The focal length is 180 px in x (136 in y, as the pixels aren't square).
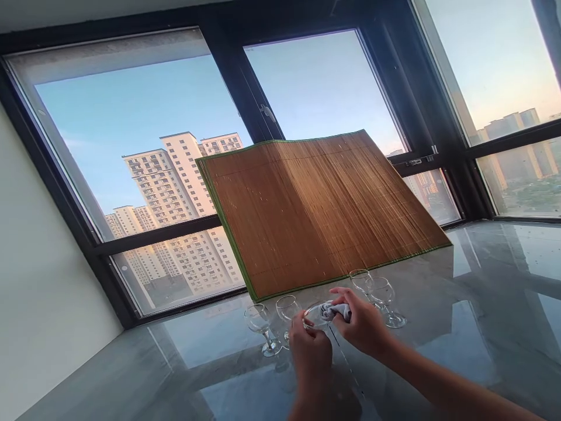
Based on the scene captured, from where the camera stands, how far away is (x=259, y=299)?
709 mm

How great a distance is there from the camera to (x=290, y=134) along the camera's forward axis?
4.054ft

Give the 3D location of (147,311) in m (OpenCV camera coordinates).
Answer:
(-0.641, 0.649, 0.927)

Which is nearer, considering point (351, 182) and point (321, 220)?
point (321, 220)

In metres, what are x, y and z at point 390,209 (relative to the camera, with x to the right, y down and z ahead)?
(0.490, -0.007, 0.769)

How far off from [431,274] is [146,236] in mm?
1192

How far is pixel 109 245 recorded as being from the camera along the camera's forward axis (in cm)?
87.7

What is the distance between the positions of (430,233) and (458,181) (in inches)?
18.27

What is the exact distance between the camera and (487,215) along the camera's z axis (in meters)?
0.868

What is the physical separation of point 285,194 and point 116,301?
3.263ft

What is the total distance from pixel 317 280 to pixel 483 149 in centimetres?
111.3

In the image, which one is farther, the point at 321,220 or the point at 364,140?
the point at 364,140

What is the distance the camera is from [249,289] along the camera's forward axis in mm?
731

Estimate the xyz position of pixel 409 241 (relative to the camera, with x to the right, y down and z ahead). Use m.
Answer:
(0.545, 0.170, 0.726)

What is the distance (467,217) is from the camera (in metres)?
0.929

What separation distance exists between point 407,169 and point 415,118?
359mm

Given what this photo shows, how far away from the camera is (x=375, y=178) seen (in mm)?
819

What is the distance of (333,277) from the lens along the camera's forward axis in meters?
0.696

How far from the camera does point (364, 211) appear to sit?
0.764 meters

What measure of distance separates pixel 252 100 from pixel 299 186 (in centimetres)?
54.7

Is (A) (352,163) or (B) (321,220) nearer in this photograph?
(B) (321,220)
